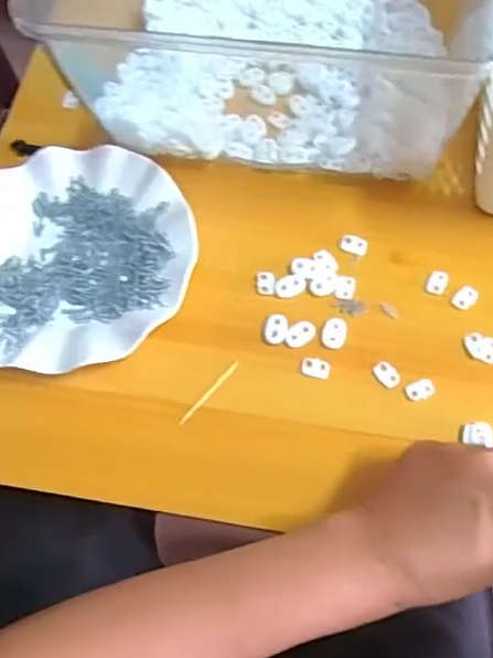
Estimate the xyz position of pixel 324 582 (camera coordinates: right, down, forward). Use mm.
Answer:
(42, 135, 325)

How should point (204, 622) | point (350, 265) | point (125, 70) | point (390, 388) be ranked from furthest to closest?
1. point (125, 70)
2. point (350, 265)
3. point (390, 388)
4. point (204, 622)

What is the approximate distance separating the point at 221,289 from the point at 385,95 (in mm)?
202

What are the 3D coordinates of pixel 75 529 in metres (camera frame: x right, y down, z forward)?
(-0.130, 0.153, 0.480)

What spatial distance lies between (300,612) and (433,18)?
48.5cm

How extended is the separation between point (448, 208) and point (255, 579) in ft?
1.057

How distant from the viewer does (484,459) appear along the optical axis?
1.095 ft

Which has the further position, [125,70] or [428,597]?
[125,70]

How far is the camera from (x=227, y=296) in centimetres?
47.1

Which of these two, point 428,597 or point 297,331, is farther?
point 297,331

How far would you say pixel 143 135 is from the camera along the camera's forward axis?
1.633ft

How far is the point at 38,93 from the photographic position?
0.577 meters

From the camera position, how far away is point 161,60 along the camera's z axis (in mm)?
550

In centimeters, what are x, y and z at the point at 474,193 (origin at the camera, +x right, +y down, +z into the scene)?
(17.8, -10.4, 49.1)

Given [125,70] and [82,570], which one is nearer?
[82,570]

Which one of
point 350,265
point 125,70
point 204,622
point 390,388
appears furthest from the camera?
point 125,70

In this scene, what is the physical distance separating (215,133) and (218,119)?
0.058 ft

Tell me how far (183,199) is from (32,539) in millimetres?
281

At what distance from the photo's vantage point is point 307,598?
32.3cm

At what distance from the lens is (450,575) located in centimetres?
31.5

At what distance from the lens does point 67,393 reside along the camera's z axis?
44.5cm

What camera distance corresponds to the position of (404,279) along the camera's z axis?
470 millimetres

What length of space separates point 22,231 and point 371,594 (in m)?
0.370
